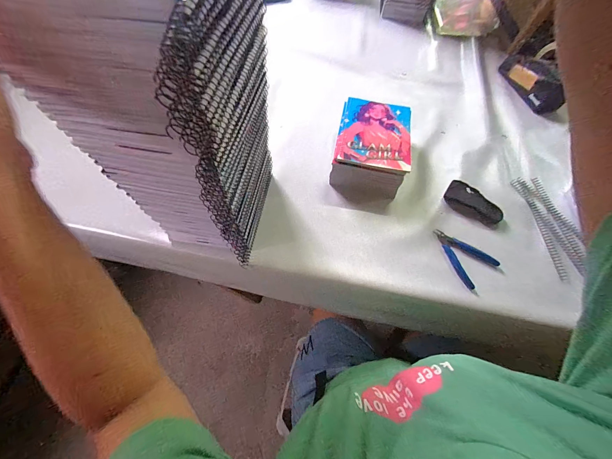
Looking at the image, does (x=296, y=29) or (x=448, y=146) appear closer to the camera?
(x=448, y=146)

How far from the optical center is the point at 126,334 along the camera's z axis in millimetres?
219

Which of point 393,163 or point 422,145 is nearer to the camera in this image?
point 393,163

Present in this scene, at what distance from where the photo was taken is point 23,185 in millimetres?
152

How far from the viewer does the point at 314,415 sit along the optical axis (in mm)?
264

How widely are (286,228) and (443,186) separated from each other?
0.349 m

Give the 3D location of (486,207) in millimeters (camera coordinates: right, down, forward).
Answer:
(377, -46, 540)

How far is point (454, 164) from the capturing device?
603 mm

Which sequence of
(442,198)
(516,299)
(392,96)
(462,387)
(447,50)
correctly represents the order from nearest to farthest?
(462,387) < (516,299) < (442,198) < (392,96) < (447,50)

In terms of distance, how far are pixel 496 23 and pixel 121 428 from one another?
130.8 cm

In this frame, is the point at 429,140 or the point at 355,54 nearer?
the point at 429,140

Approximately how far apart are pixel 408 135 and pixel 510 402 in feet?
1.586

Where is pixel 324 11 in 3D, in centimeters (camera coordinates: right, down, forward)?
(6.3, -75.3, 89.4)

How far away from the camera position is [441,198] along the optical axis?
550 millimetres

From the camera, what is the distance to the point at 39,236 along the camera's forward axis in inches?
6.36

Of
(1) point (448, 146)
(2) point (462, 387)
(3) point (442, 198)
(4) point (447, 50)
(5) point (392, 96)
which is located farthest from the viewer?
(4) point (447, 50)

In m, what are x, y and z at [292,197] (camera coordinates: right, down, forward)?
(-0.030, -0.068, 0.553)

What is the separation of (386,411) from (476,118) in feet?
2.281

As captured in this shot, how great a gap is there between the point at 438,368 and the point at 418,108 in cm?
64.2

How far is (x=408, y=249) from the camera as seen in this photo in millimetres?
503

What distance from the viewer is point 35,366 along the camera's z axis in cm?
17.8

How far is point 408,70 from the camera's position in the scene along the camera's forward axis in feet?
2.581

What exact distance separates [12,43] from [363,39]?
920 mm
